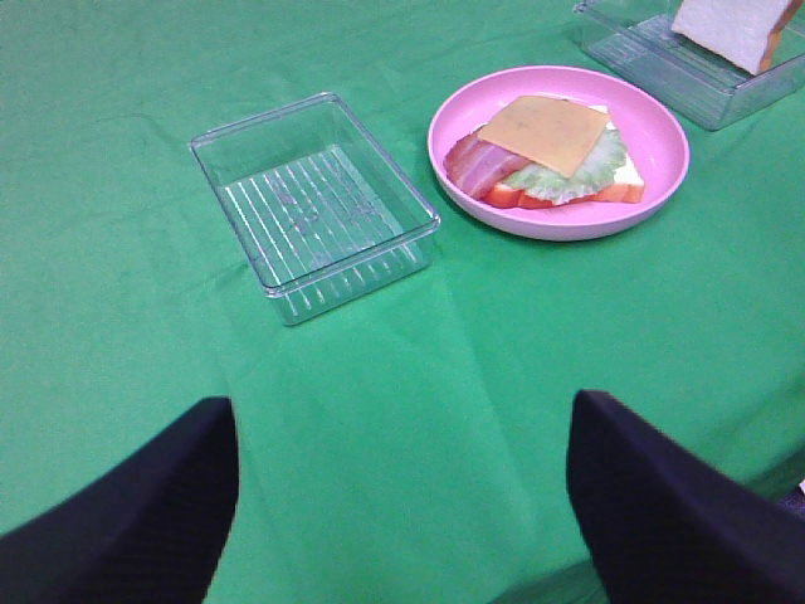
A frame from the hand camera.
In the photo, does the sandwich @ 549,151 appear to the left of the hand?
no
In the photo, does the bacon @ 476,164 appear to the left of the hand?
no
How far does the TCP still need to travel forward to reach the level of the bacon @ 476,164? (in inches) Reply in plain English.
The approach-axis offset between the TCP and the bacon @ 476,164 is 15.8 in.
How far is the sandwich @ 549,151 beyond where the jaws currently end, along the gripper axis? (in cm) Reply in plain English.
Depth-wise, along the approach, the sandwich @ 549,151 lies in front of the fingers by 40.2 cm.
